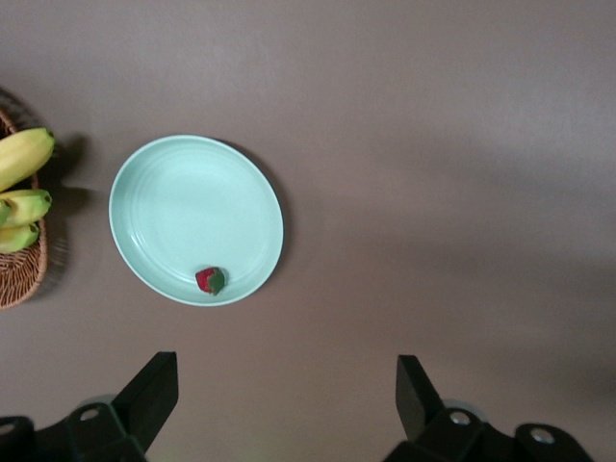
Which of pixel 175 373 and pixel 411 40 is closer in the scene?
pixel 175 373

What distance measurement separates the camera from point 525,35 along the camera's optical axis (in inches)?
13.83

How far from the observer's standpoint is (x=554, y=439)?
0.09 metres

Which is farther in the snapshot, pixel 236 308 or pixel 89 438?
pixel 236 308

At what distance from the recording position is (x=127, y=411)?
11.3cm

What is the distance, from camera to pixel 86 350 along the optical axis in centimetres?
51.8

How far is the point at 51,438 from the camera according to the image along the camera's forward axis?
0.10m

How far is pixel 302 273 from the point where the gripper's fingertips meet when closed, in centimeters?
28.8

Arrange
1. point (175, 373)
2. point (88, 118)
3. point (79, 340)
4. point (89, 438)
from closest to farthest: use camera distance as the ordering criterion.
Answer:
point (89, 438) → point (175, 373) → point (88, 118) → point (79, 340)

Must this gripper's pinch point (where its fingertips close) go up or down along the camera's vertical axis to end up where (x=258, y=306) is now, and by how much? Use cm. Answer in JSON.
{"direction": "down", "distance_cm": 2.8}

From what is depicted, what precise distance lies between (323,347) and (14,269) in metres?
0.41

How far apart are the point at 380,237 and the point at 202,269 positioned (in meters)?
0.22

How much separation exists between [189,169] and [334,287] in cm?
21.7

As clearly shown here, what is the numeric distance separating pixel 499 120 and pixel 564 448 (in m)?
0.36

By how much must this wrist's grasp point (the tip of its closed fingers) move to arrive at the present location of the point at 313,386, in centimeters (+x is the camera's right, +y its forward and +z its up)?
(1.3, 34.3, -14.4)

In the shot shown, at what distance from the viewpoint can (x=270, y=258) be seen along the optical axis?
1.409 feet

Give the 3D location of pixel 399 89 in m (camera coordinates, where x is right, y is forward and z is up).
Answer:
(0.090, 0.375, 0.147)

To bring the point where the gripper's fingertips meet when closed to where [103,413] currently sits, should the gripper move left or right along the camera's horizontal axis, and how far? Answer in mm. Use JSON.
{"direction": "left", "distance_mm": 48}

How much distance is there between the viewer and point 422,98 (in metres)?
0.38

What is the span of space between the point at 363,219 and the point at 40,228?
0.37m

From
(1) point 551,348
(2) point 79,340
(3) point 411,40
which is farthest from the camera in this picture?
(2) point 79,340

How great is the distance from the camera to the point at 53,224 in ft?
1.49

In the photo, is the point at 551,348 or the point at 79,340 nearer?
the point at 551,348

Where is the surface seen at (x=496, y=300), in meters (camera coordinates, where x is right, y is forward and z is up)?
(0.222, 0.445, -0.079)

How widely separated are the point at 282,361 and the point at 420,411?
404 mm

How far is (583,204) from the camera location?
400mm

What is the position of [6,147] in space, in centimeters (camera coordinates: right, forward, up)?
(-29.7, 36.0, 8.5)
